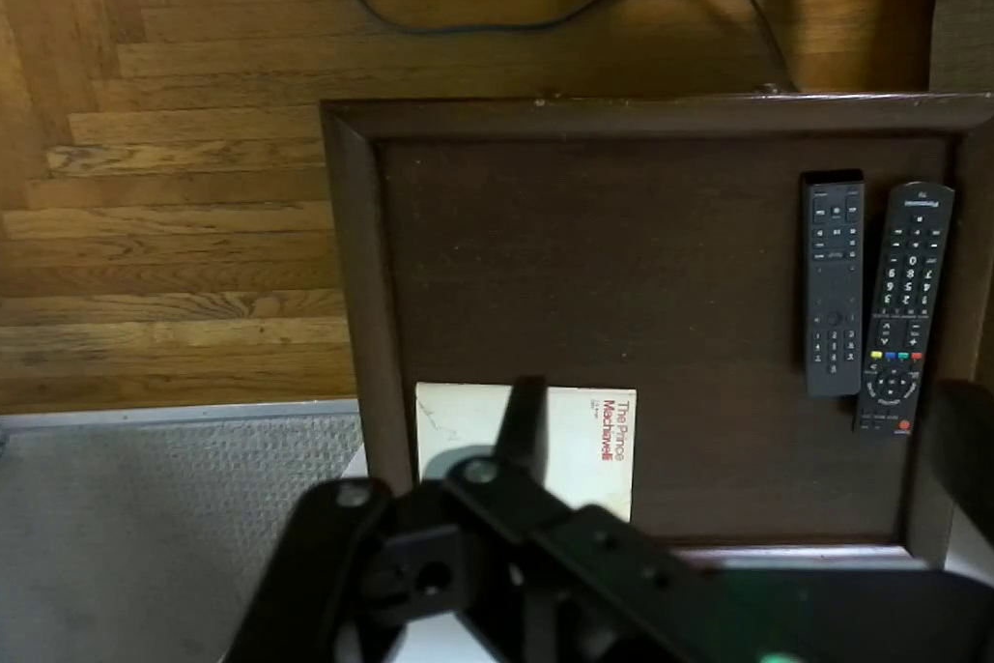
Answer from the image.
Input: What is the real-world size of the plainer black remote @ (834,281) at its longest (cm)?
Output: 18.1
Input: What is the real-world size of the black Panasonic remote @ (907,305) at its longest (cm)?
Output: 20.4
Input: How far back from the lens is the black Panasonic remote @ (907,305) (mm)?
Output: 556
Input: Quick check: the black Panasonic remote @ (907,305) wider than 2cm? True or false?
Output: True
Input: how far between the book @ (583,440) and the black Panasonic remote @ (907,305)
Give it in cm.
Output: 28.8
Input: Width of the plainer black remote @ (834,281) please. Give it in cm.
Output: 4.6
